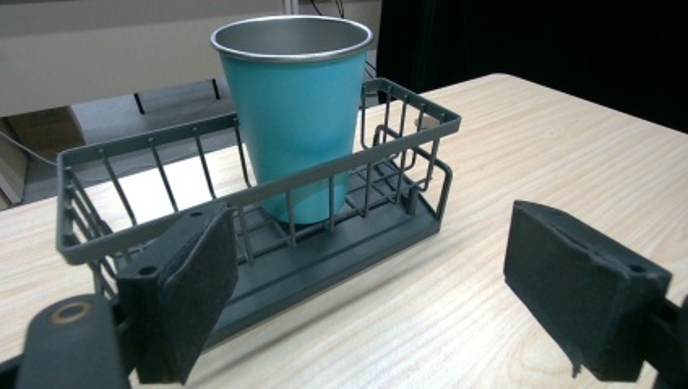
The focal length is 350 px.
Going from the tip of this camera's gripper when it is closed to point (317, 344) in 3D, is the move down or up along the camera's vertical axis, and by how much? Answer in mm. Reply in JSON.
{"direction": "down", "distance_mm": 87}

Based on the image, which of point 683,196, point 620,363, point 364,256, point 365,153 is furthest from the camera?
point 683,196

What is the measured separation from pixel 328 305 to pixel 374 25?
180.2 centimetres

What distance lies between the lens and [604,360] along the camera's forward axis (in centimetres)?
6.8

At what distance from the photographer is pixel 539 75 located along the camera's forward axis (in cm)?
115.5

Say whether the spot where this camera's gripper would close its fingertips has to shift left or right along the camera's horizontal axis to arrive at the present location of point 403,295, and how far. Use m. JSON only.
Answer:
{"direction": "right", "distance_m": 0.032}

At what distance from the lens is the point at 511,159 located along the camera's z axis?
39.5 centimetres

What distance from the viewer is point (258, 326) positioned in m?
0.229

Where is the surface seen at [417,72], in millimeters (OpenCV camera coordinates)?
(316, -528, 1508)

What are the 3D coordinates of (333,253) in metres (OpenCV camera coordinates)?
(-0.008, 0.043, 0.256)

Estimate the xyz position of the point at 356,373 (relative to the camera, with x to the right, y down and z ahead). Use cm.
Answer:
(0.7, 10.5, 20.7)

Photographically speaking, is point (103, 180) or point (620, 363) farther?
point (103, 180)

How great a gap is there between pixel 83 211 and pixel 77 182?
21mm

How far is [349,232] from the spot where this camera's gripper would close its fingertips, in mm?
156

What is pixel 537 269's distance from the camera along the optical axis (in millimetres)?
84

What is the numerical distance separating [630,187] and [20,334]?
0.526 m

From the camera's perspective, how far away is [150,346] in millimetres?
67

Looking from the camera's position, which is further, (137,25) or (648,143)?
(137,25)

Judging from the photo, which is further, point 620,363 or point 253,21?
point 253,21

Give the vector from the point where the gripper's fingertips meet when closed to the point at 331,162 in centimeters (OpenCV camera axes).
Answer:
(-1.6, -2.5, 7.9)

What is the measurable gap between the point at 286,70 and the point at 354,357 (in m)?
0.168

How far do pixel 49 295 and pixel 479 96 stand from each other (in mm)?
554

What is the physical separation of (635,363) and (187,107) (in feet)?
7.375

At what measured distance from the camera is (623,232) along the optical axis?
0.999ft

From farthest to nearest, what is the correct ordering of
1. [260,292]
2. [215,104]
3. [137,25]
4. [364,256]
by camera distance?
1. [215,104]
2. [137,25]
3. [364,256]
4. [260,292]

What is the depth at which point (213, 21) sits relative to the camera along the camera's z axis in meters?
1.368

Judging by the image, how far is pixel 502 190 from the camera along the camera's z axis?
1.147 ft
